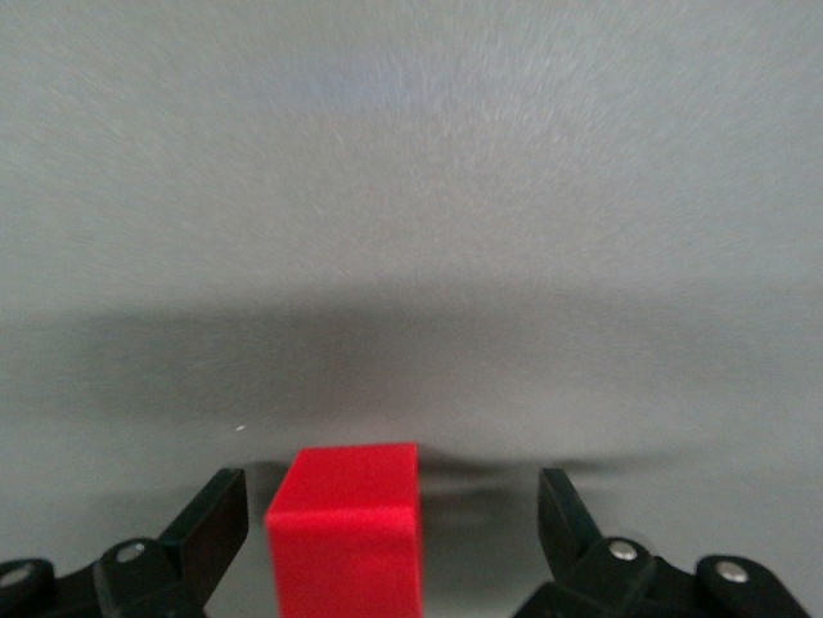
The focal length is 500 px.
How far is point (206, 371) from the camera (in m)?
0.14
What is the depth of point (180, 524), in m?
0.12
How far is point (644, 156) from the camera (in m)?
0.13
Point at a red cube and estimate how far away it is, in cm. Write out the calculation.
Pixel: (343, 528)
Edges: (268, 531), (421, 531)
Size in pixels = 421 - 268 = 153 px
True size ≈ 3.4 cm
Depth = focal length * true size / size in pixels = 500 * 3.4 / 153 = 11.1 cm
